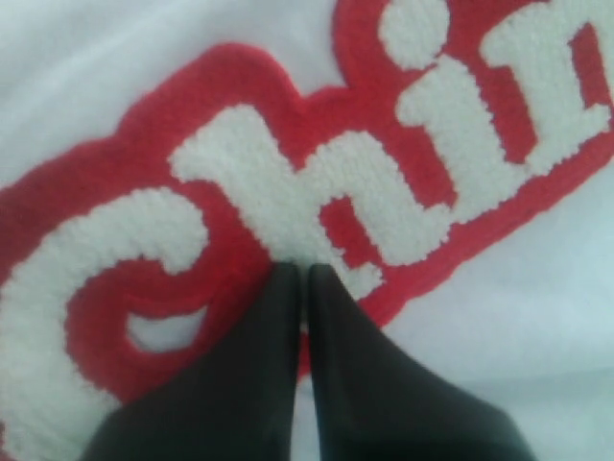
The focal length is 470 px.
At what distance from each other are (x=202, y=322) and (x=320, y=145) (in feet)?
0.171

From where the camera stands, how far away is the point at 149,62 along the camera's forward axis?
0.334 ft

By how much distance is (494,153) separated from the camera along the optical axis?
0.133 m

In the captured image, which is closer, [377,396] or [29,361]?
[377,396]

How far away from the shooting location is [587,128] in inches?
5.57

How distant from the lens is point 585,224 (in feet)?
0.483

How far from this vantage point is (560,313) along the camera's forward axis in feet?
0.491

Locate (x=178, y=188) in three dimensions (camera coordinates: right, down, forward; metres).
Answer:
(-0.029, -0.005, 0.108)

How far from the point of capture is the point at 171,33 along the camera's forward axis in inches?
4.02

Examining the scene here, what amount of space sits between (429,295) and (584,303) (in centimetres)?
5.6

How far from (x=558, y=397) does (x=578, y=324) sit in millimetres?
25

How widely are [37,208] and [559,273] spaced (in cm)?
14.4

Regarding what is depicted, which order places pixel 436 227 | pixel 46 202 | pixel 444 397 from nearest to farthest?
pixel 444 397 < pixel 46 202 < pixel 436 227

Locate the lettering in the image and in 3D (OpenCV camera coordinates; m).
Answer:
(240, 192), at (-0.015, -0.004, 0.112)

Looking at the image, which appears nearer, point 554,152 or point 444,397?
point 444,397

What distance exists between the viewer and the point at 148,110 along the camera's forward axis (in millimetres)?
103

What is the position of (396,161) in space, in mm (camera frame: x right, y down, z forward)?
(24, -12, 124)

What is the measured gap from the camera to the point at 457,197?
13.2 centimetres
